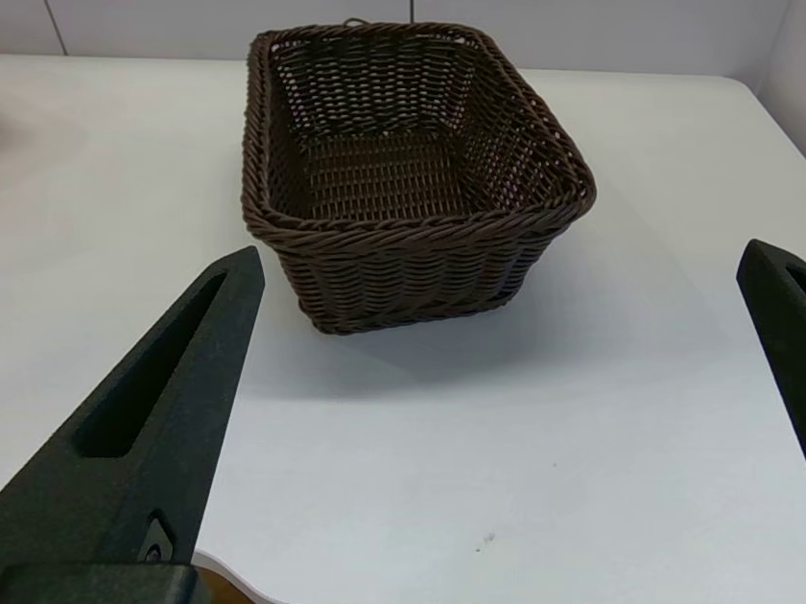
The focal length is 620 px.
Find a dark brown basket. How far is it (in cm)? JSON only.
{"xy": [417, 181], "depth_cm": 52.0}
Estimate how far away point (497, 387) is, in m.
0.356
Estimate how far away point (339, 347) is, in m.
0.379
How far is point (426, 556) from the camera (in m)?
0.277
